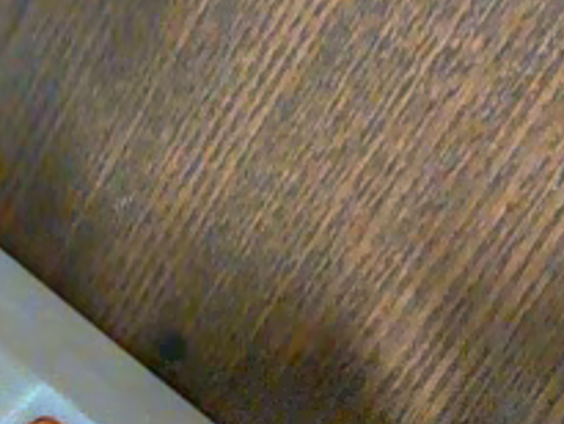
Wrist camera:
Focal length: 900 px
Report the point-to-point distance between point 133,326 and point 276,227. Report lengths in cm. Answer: 3cm
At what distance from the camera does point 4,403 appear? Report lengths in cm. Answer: 12cm
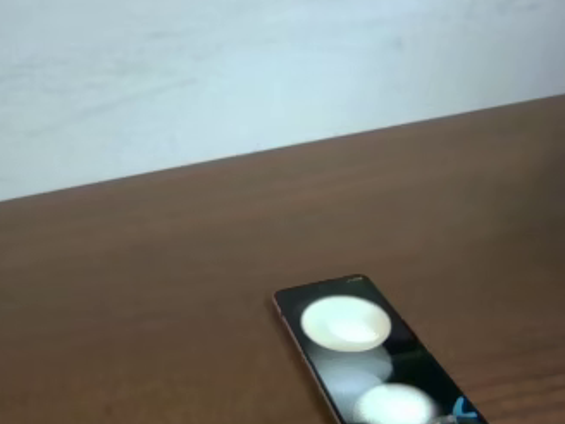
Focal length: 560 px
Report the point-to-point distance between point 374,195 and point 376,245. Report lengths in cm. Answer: 9cm
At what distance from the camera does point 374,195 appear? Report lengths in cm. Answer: 55cm
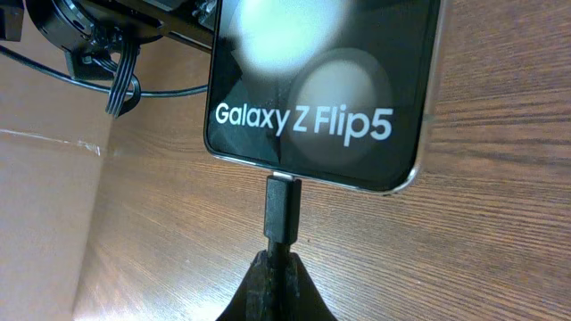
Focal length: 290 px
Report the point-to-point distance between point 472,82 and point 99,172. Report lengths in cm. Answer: 74cm
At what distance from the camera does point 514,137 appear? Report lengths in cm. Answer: 15cm
